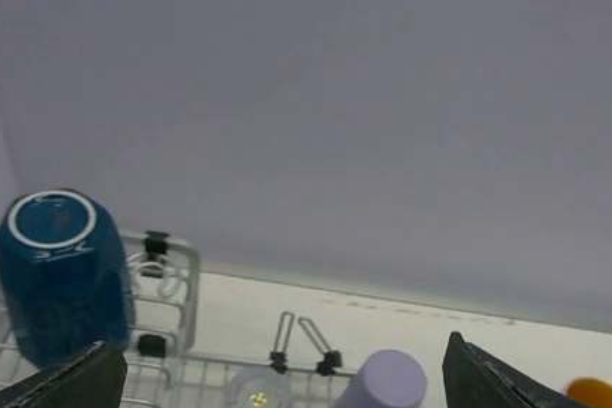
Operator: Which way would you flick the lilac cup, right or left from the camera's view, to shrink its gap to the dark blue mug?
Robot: left
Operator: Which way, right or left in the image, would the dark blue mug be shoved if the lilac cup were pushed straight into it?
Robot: left
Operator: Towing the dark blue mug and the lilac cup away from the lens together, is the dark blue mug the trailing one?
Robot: yes
